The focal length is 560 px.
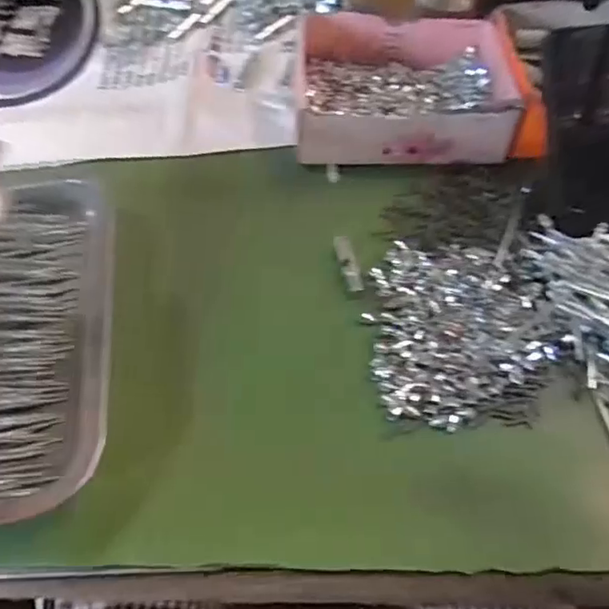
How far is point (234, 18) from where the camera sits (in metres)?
0.59

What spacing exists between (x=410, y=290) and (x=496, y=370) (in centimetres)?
8.0

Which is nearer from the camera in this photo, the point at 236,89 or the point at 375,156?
the point at 375,156

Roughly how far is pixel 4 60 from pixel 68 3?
99 mm

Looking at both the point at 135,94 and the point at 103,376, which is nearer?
the point at 103,376

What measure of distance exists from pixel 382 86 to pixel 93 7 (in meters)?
0.34

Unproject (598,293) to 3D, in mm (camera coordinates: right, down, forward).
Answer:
(198, -8, 379)

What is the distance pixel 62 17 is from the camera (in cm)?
60.4

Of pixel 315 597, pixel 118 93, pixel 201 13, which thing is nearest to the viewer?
pixel 315 597

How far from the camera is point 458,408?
352mm

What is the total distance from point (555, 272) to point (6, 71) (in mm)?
555

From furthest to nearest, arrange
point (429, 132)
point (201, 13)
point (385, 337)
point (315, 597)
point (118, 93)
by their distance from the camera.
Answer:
point (201, 13) → point (118, 93) → point (429, 132) → point (385, 337) → point (315, 597)

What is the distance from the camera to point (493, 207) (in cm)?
43.2

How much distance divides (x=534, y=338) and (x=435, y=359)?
6.8 centimetres

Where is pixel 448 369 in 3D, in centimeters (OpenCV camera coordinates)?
(9.4, 4.2, 36.7)

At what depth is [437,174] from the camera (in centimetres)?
46.0

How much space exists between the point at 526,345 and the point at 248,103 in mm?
330

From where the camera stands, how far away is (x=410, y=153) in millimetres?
457

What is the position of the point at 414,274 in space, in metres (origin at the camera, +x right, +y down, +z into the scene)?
(0.080, -0.021, 0.407)

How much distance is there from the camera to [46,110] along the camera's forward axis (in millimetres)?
508

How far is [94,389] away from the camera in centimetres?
33.0

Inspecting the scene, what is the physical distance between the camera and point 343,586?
0.32m

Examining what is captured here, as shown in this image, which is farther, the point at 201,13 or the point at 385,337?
the point at 201,13
